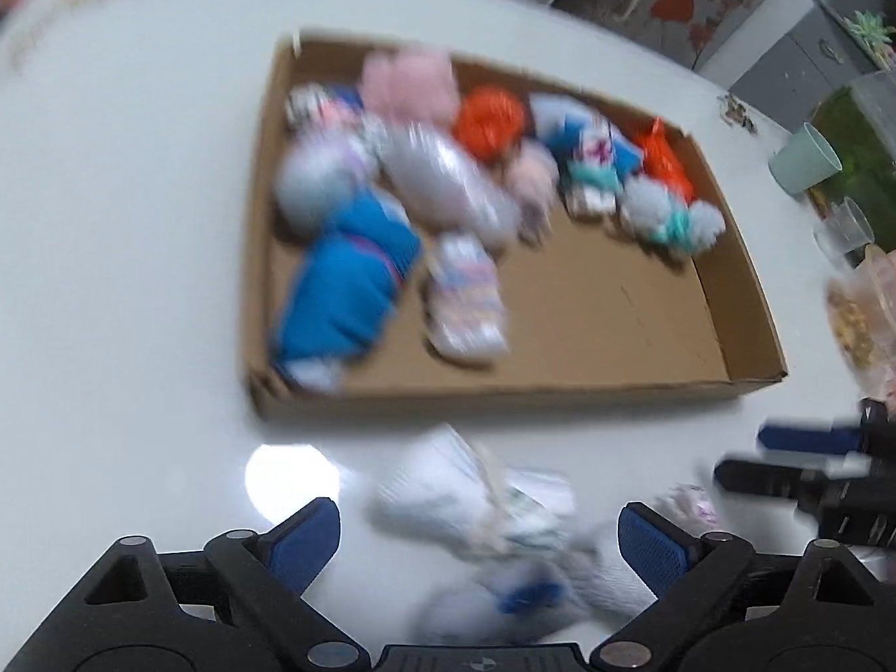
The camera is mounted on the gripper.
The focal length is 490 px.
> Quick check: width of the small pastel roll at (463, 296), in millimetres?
Something like 37 mm.
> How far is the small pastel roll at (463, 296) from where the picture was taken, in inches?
Somewhere near 8.7 in.
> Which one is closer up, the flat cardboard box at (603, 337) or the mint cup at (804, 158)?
I'd say the flat cardboard box.
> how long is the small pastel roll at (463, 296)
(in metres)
That's around 0.063 m.
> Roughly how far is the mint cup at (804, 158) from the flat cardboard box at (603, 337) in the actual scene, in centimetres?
~38.7 cm
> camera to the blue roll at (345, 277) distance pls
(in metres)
0.191 m.
